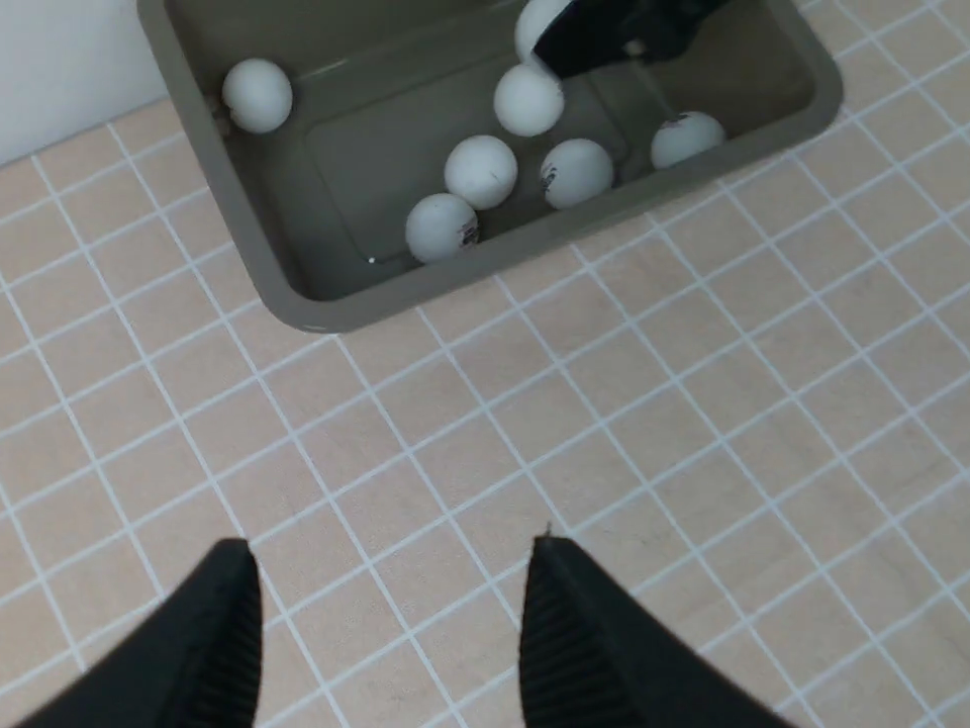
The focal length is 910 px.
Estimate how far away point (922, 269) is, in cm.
51.1
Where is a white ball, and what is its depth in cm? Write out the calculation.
Location: (259, 89)
Edges: (257, 59), (257, 132)
Size in pixels = 132 − 59 = 73 px
Actual size ≈ 3.9 cm
Depth = focal length × actual size / size in pixels = 910 × 3.9 / 73 = 48.6 cm
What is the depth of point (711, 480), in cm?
46.6
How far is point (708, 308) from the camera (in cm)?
50.0
